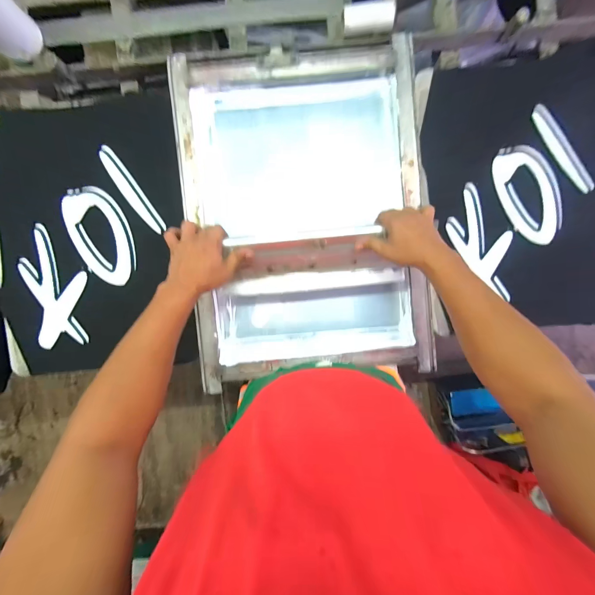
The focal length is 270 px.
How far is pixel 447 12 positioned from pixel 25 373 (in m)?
1.191

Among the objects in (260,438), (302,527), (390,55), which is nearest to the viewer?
(302,527)

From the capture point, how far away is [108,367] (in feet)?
1.062

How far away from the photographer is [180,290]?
402 millimetres

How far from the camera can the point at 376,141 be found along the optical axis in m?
0.555

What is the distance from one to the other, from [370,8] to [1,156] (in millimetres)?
823

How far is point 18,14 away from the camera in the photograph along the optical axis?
524 millimetres

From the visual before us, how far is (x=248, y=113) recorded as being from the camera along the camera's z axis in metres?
0.556

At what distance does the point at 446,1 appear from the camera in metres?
0.569

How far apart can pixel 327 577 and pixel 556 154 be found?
824 millimetres

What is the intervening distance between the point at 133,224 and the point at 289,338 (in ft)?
1.357

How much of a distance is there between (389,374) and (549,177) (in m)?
0.538

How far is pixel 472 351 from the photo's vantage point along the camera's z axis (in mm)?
365

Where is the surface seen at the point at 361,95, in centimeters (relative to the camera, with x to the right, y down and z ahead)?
(13.3, -41.9, 55.7)

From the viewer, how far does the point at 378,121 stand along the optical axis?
551 mm

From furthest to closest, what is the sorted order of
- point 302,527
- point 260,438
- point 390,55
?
point 390,55 > point 260,438 > point 302,527

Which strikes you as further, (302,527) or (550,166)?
(550,166)

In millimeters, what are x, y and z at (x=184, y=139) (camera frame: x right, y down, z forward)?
(-226, -316, 538)

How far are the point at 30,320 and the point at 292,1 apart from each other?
2.945 ft

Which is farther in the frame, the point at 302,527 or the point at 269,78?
the point at 269,78

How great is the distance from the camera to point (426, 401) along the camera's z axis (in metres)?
1.433

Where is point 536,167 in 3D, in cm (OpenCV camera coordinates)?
(50.7, -27.5, 56.9)
